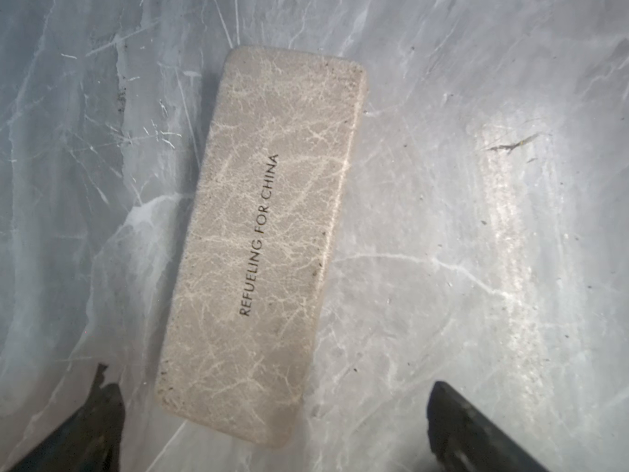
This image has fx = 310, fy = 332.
In terms of distance to the camera, between the shut eyeglass case at column 266, row 220 and the spot at pixel column 574, row 468 the larger belongs to the spot at pixel column 574, row 468.
The 3D distance between the shut eyeglass case at column 266, row 220 and the spot at pixel column 74, row 118 comes to 14.4 cm.
The spot at pixel column 467, row 423 and the spot at pixel column 110, row 204 differ in depth, and the closer of them is the spot at pixel column 467, row 423.
The spot at pixel column 74, row 118 sits 17.3 cm from the camera.
The depth at the spot at pixel column 544, row 82 is 16.3 cm.
Looking through the camera, the spot at pixel column 384, row 318 is about 16.7 cm away.
The spot at pixel column 143, row 23 sits 17.1 cm from the camera.
